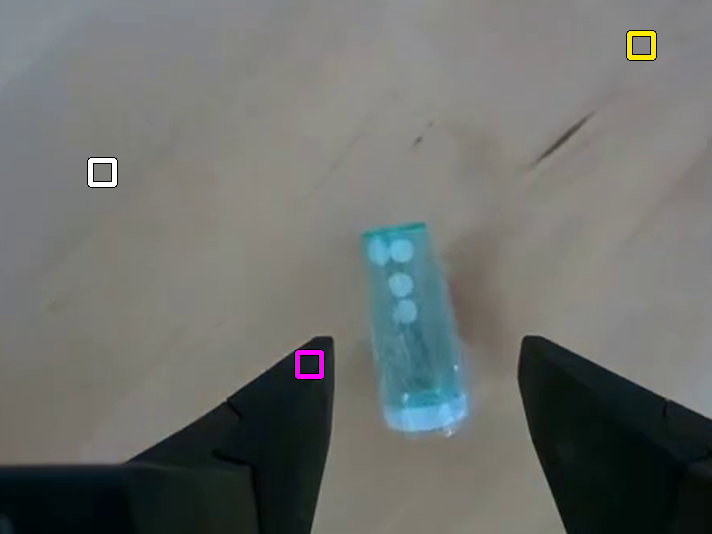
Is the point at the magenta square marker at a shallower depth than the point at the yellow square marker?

Yes

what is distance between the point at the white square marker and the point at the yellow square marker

~194 millimeters

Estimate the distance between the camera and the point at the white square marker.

~171 millimeters

